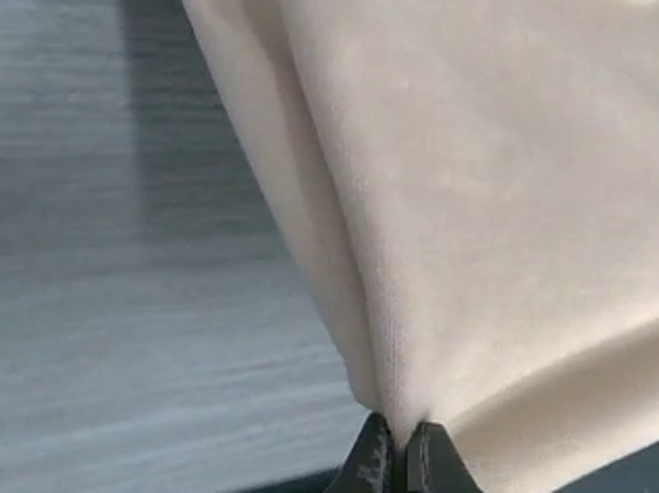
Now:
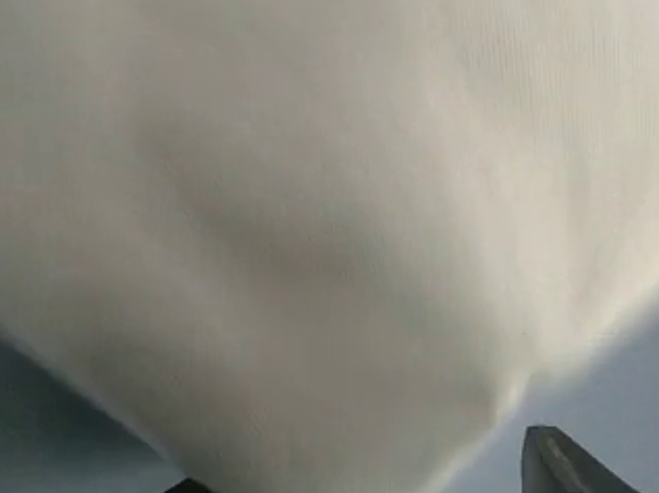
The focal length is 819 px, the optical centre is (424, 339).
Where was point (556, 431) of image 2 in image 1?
on the gripper
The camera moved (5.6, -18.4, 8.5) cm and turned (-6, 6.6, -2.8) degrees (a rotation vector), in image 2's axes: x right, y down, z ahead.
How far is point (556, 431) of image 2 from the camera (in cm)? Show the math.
In image 1: it moves with the camera, so can't triangulate
Depth ≈ 14.0 cm
